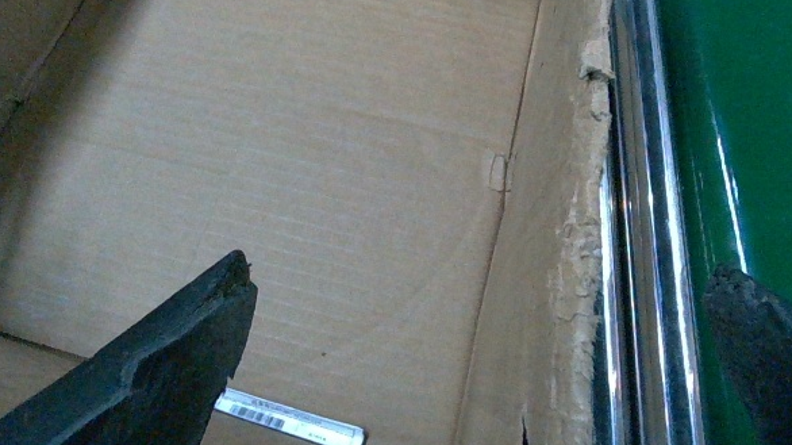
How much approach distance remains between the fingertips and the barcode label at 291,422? 3.0 inches
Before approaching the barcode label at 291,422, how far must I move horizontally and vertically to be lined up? 2.9 inches left, 6.5 inches down
